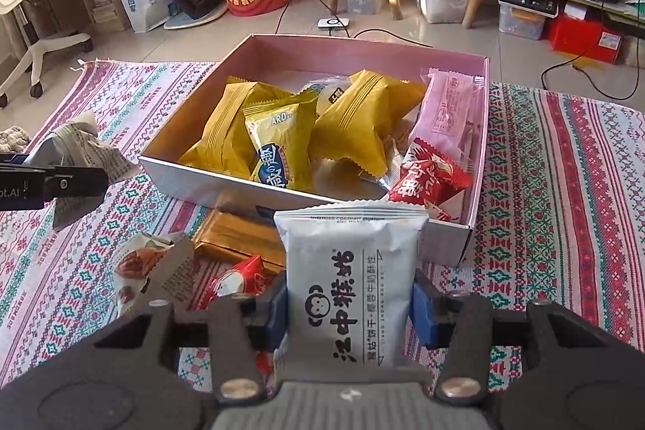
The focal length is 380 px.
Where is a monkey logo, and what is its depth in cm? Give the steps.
Position in the image: (317, 303)
Endpoints: (317, 285), (317, 326)
Size in the image = 326 - 285 = 41 px
Actual size ≈ 1.4 cm
Distance from the camera = focal length * actual size / size in the image = 380 * 1.4 / 41 = 13.0 cm
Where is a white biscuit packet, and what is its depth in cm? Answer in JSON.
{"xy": [351, 260], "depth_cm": 12.5}
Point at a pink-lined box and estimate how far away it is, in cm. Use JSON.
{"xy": [283, 60], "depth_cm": 38.4}
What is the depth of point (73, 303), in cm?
23.4
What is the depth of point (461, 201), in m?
0.261
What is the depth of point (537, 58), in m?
0.960
